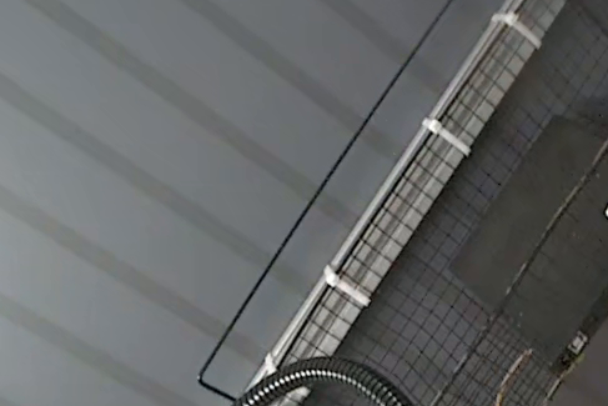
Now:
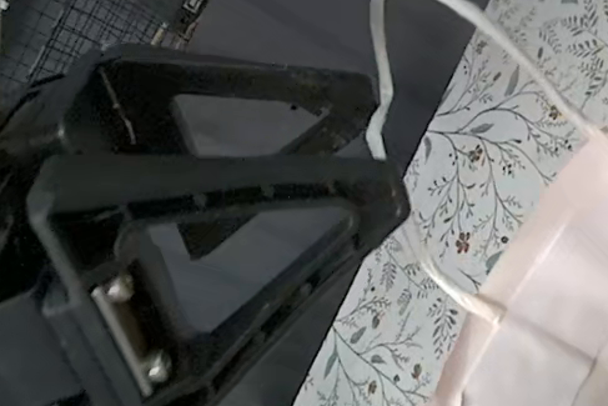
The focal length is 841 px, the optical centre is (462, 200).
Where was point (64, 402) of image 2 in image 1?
moved
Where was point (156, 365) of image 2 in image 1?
moved
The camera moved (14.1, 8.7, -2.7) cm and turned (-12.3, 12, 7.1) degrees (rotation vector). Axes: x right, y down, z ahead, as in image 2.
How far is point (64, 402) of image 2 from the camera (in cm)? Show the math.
In image 1: it moved, so can't triangulate
Depth ≈ 19.4 cm
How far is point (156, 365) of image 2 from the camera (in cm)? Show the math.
In image 1: it moved, so can't triangulate
Depth ≈ 19.1 cm
